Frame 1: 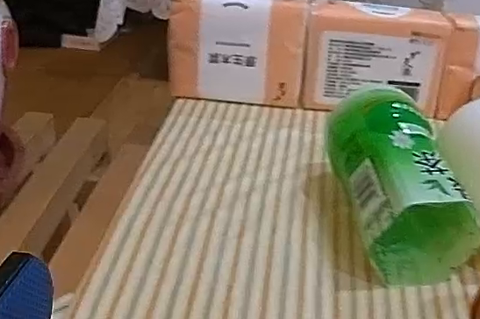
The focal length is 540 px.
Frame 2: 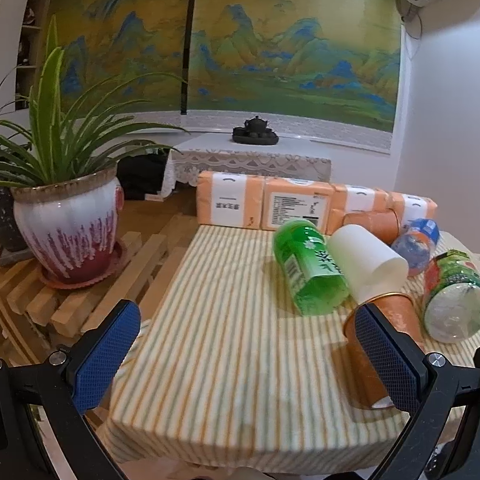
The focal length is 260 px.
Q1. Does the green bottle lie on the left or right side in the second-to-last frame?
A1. Right.

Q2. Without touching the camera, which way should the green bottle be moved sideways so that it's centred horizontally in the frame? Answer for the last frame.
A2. Left.

